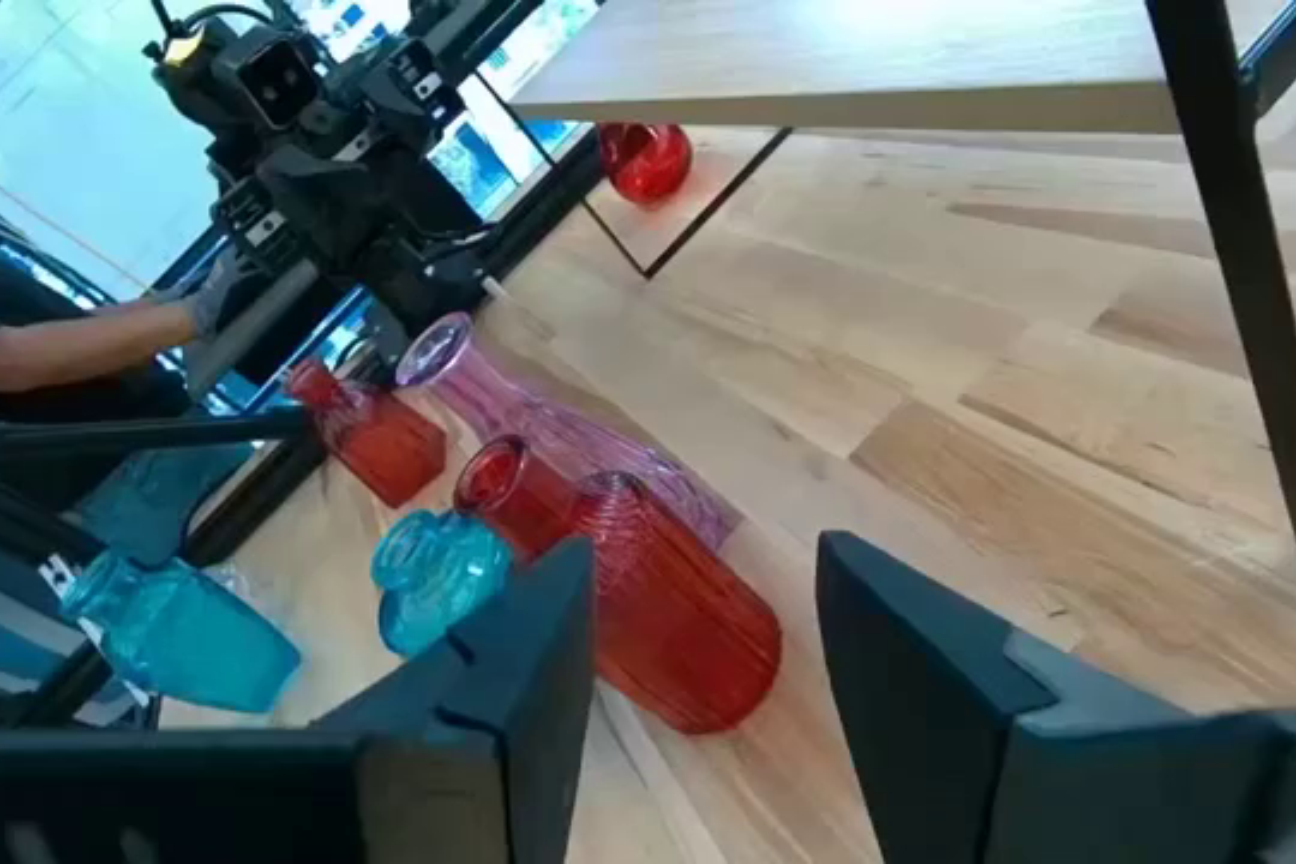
Q: Which way should the camera pan to bring the pink vase at pixel (445, 368) to the middle of the frame: right or left?
A: left
Q: If this photo were printed on thin paper and viewed through the back against a light, would the small blue vase at pixel (190, 644) appear to the left or right of the pink vase at pixel (445, 368)?
A: right
Q: With x growing to the right, is centre_x minus the small blue vase at pixel (190, 644)'s x greater than zero?
A: yes
